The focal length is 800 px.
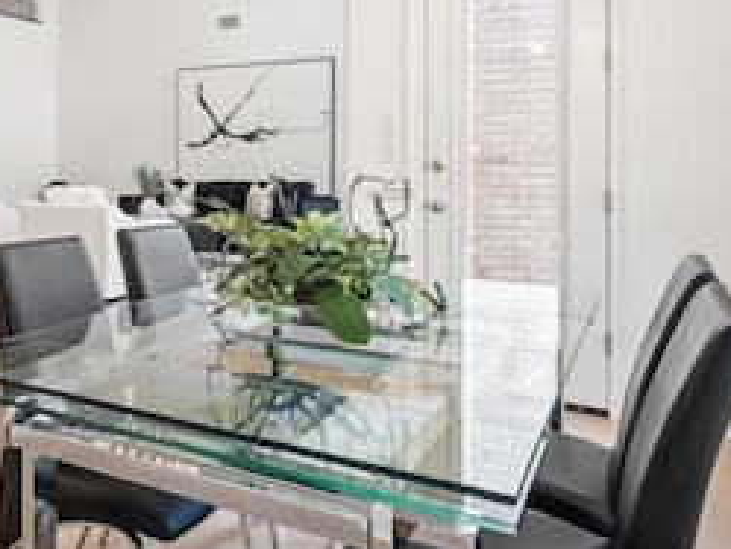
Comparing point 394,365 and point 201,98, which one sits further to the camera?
point 201,98

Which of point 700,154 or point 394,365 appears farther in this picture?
point 700,154

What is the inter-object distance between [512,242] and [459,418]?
8.61ft

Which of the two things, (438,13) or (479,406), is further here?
(438,13)

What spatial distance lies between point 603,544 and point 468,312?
0.94m

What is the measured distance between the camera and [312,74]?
9.21 meters

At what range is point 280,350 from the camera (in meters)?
1.95

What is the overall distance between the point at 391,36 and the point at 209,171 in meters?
5.80

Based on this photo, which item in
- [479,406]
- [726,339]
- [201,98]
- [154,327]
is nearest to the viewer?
[726,339]

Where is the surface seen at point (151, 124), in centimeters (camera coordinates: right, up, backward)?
(-274, 192, -979)

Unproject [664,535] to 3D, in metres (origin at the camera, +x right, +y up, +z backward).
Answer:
(0.36, -0.33, -1.22)

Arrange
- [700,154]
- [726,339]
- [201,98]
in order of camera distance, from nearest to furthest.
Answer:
[726,339] → [700,154] → [201,98]

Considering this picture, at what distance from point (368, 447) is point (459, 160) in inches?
115

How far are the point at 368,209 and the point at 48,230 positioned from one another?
3211 mm

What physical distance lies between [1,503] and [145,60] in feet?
29.2

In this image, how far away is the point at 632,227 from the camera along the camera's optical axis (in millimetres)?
3881

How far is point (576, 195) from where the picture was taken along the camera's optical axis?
3.95 metres

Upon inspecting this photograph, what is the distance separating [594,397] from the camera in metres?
4.08

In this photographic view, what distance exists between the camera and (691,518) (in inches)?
47.6

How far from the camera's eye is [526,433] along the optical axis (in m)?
1.45

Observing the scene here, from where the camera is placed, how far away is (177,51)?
9634mm

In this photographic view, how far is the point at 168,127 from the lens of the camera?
9.72 meters

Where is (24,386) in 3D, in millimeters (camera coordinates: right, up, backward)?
(-640, -216, -1430)
